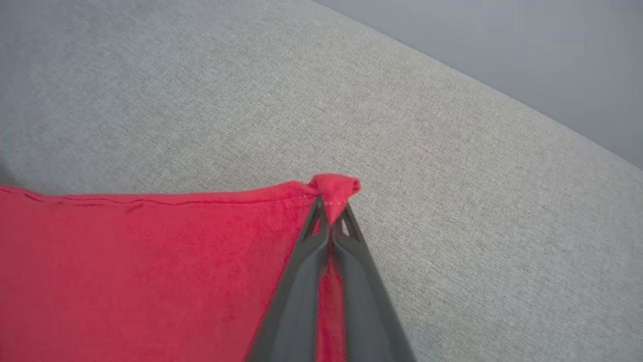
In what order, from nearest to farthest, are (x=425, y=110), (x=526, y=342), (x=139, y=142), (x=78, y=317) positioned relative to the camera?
(x=78, y=317) → (x=526, y=342) → (x=139, y=142) → (x=425, y=110)

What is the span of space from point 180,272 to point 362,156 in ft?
0.484

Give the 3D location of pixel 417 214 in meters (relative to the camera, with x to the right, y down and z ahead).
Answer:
(0.070, 0.025, 0.177)

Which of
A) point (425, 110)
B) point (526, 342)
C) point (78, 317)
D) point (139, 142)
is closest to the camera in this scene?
point (78, 317)

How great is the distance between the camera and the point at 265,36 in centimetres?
22.8

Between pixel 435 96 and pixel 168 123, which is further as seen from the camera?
pixel 435 96

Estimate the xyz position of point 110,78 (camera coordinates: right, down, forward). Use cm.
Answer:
(-18.1, -8.7, 20.6)

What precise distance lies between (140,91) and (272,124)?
11.7cm

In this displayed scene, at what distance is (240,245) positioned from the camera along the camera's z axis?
0.158 m

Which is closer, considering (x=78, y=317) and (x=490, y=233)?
(x=78, y=317)

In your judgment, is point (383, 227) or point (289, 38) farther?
point (289, 38)

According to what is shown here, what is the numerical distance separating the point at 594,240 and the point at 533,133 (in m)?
0.096

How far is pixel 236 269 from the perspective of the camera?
0.501ft

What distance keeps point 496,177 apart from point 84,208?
308mm

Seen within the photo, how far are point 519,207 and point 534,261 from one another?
3.9cm

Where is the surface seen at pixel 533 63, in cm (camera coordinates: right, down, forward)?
(30.4, -16.5, 33.7)

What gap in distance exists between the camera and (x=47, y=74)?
0.209m

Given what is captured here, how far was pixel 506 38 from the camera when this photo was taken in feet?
1.096

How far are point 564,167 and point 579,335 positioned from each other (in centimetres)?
12.9

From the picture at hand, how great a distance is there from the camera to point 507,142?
206 mm

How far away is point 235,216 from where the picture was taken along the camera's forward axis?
0.164m

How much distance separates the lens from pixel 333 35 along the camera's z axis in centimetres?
23.7

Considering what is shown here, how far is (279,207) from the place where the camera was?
0.544ft
